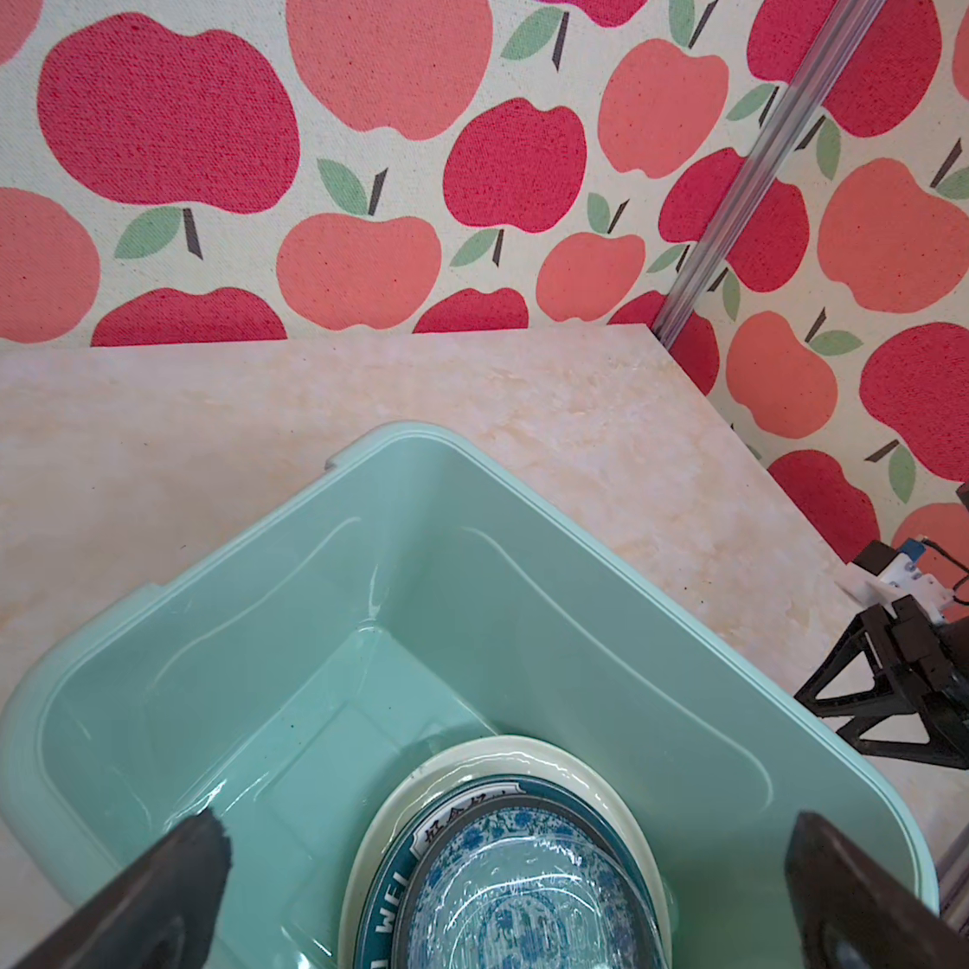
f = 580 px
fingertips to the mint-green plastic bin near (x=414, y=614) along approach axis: 11 in
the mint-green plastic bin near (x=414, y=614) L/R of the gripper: left
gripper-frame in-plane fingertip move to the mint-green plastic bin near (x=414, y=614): 3 in to the left, then 7 in down
